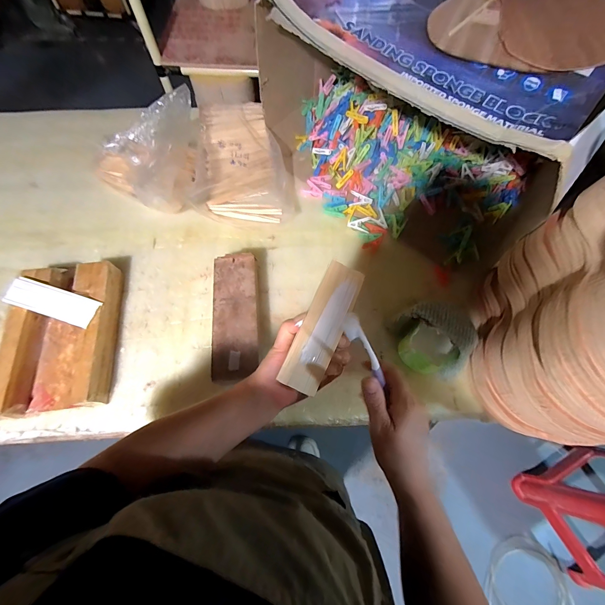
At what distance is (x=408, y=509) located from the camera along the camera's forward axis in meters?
0.304

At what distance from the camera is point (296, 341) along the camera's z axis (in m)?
0.352

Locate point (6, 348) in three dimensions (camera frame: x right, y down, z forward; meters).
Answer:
(-0.525, 0.082, 0.521)

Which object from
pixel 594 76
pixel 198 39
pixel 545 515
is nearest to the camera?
pixel 594 76

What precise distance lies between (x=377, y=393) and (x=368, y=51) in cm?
52.2

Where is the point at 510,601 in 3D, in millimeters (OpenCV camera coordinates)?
(738, 1062, 1044)

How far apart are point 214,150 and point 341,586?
0.842 m

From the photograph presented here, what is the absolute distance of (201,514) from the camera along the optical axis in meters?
0.229

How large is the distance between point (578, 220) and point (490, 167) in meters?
0.394

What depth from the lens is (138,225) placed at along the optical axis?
2.319 feet

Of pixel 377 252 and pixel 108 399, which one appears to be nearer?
pixel 108 399

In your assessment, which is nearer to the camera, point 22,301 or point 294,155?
point 22,301

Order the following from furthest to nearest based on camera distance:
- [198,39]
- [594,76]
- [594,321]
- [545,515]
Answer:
[545,515], [198,39], [594,76], [594,321]

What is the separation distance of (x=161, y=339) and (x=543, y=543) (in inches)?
61.41

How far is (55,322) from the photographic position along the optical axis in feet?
1.950

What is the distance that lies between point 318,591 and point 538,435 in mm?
463

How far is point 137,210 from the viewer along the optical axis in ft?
2.335

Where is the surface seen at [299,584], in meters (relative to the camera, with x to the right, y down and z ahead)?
(-0.002, 0.193, 0.201)

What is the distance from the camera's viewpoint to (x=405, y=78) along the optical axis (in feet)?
1.489

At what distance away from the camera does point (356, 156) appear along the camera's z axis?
0.726 meters

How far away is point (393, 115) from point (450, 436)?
1.262m

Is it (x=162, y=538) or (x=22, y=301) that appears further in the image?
(x=22, y=301)

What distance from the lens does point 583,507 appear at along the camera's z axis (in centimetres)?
100.9
